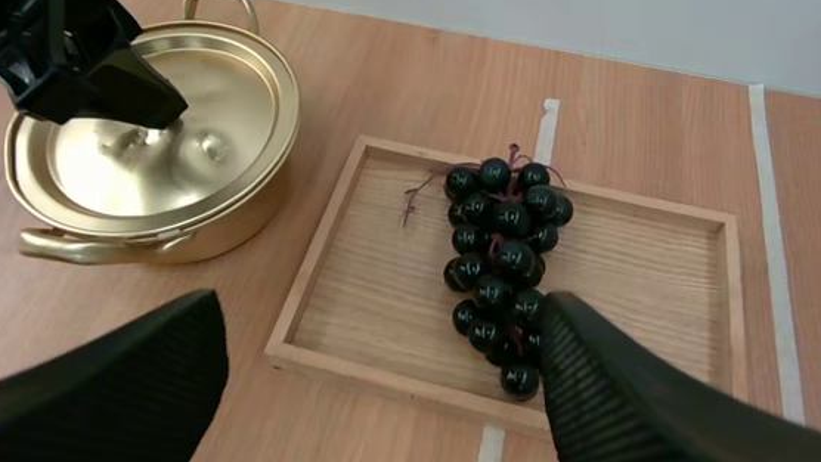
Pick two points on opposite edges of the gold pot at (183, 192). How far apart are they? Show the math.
True size ~ 17.6 cm
Edges: (23, 254), (288, 65)
Size in pixels = sqrt((288 - 23)**2 + (254 - 65)**2) = 325 px
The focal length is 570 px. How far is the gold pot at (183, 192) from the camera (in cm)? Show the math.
Distance = focal length * true size / size in pixels = 570 * 17.6 / 325 = 30.9 cm
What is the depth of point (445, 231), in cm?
37.7
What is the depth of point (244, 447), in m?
0.306
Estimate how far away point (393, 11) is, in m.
0.500
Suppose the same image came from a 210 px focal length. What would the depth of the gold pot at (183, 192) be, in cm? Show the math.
Distance = focal length * true size / size in pixels = 210 * 17.6 / 325 = 11.4 cm
